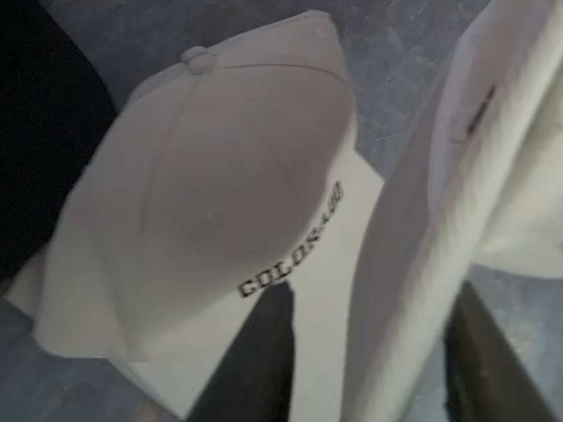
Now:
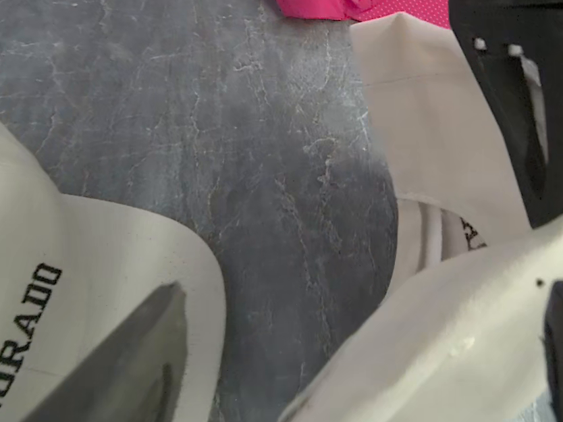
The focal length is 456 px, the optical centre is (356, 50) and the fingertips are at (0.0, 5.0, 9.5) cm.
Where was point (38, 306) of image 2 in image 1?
[330, 212]
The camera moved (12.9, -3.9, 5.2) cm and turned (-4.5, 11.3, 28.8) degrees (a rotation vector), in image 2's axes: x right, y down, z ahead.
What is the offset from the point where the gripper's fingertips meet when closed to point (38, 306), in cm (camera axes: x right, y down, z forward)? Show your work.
Same point in image 1: (330, 212)
Lens distortion: small
Without the rotation = (330, 212) rotated by (4.5, -11.3, -28.8) degrees = (316, 190)
Shift in x = 316 - 38 = 278 px
Pixels from centre = 316 - 356 = -40 px
Depth = (focal length * move right - pixels from centre * move ahead) / shift = (456 * 12.9 - (-40) * 5.2) / 278 = (5882.4 - (-208)) / 278 = 6090.4 / 278 = 21.9 cm
Right of the camera ~ -15.4 cm
Down from the camera ~ 11.5 cm
Offset = (right, down, depth) - fingertips = (-15.4, 11.5, 21.9) - (0.0, 5.0, 9.5) = (-15.4, 6.5, 12.4) cm
Between the fingers? no
